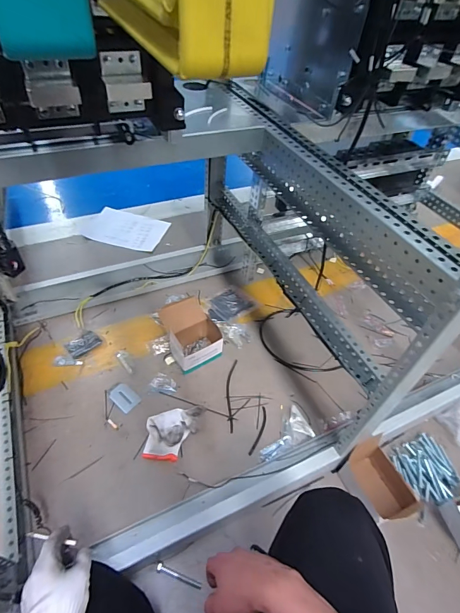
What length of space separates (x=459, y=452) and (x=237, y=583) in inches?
30.90

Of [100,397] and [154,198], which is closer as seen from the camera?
[100,397]

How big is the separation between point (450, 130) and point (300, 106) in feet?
1.912

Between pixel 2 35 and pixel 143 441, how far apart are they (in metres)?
0.803

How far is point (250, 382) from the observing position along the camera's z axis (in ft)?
3.250

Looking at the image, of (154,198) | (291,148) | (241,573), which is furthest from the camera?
(154,198)

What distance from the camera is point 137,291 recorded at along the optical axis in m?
1.178

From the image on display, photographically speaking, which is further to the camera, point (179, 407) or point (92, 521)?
point (179, 407)

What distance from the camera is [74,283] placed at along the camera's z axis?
1104mm

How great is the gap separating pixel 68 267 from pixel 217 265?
608 millimetres

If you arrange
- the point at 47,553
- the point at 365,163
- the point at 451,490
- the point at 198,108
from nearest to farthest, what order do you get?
the point at 47,553 < the point at 198,108 < the point at 451,490 < the point at 365,163

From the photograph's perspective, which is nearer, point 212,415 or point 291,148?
point 291,148

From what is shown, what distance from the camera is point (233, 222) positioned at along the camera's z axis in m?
1.069

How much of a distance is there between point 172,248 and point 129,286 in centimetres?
26.9

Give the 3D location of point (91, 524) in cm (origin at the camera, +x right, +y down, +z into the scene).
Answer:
(-28.7, 45.4, 73.5)

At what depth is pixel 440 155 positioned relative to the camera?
112.1 cm

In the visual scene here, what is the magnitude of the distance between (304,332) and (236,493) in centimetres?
52.5

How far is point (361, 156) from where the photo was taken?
101.6 centimetres

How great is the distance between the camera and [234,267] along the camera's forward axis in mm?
1283

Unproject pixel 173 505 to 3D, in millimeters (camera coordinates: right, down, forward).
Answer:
(-123, 432, 768)

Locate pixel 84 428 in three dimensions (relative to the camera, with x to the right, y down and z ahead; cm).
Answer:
(-35.5, 29.9, 86.5)

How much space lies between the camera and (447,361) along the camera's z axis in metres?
1.094

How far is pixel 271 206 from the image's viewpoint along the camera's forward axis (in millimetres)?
1021
